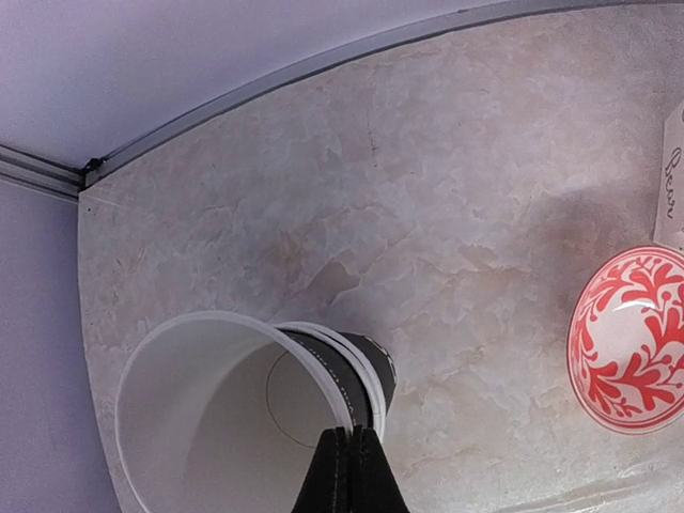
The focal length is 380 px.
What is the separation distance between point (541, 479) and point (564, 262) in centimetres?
16.5

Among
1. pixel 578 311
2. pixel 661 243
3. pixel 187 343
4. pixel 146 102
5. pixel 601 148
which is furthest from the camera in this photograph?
pixel 146 102

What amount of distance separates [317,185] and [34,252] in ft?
1.27

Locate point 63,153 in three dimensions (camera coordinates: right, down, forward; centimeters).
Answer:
(-37.3, -13.8, 39.5)

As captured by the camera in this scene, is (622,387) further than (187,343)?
Yes

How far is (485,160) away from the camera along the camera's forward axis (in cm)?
27.0

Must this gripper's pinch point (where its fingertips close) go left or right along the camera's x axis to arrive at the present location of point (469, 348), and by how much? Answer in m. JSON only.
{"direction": "right", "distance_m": 0.090}

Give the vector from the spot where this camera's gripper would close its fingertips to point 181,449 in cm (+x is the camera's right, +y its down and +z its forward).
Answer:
(-6.5, 2.5, 3.2)

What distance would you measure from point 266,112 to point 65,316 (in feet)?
1.20

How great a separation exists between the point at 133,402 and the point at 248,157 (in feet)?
0.87

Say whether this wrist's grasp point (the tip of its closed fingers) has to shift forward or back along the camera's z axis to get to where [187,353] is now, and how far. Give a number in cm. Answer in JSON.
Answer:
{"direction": "forward", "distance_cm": 3.5}

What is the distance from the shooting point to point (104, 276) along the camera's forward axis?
14.99 inches

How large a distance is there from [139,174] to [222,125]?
121 mm

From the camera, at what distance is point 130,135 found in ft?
1.33

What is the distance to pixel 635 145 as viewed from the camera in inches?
9.15

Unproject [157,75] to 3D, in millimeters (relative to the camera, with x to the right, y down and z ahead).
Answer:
(-187, -184, 320)

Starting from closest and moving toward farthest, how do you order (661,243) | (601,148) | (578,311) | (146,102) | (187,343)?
(187,343)
(578,311)
(661,243)
(601,148)
(146,102)

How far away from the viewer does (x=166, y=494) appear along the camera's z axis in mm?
107

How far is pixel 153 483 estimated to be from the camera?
106mm

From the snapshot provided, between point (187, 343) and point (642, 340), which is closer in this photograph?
point (187, 343)

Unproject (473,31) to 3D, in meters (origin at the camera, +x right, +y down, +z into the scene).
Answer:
(0.118, -0.204, 0.285)

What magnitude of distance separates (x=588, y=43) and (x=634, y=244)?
0.18 m

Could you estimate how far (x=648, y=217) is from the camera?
0.22 metres

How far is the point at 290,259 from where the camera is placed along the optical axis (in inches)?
12.14

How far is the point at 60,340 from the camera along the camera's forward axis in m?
0.38

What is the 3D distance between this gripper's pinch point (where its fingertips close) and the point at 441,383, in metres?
0.18

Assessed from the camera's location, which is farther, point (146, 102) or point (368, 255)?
point (146, 102)
